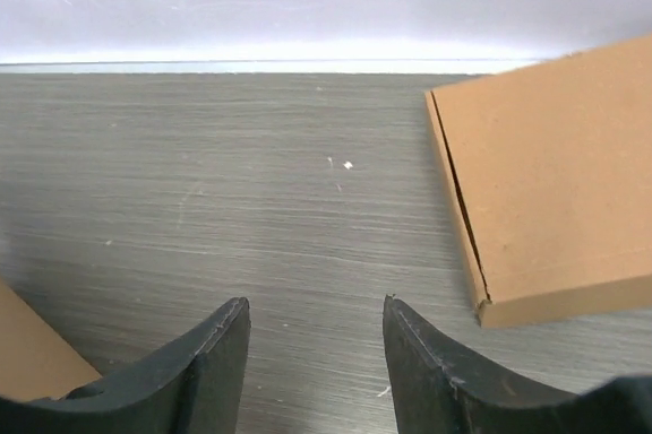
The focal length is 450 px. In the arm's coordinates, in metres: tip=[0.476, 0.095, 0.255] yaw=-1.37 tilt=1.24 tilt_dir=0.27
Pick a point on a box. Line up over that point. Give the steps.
Box: pixel (563, 153)
Where the gripper would land: (372, 371)
Offset right in the image ≈ 0.152 m
Offset up in the image ≈ 0.146 m
Image right, in the arm's axes = (cos(yaw), sin(yaw)) = (cos(-1.37), sin(-1.37)) = (0.199, -0.980)
Image up, in the arm's axes = (-sin(yaw), cos(yaw)) = (0.980, 0.199)
Move = offset right × image right + offset up × image up = 0.152 × (0.199, -0.980) + 0.146 × (0.980, 0.199) = (0.173, -0.120) m
Goal = tip + move = (0.476, 0.095) + (0.173, -0.120) = (0.649, -0.025) m
Length of the move = √(0.173² + (-0.120)²) = 0.211 m
Lined up to begin with (within 0.02 m)? 0.211 ≥ 0.02, so no
